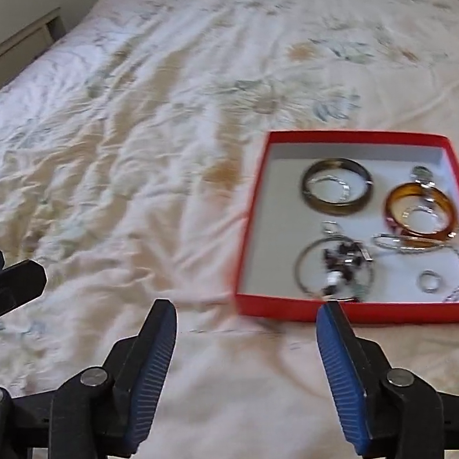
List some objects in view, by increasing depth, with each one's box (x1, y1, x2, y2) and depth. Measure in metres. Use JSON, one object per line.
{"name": "silver ring", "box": [418, 269, 444, 294], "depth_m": 0.277}
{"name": "amber bangle", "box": [385, 183, 457, 241], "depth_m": 0.327}
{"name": "dark metal bangle", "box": [300, 158, 373, 216], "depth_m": 0.342}
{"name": "silver ring", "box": [410, 165, 436, 190], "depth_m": 0.350}

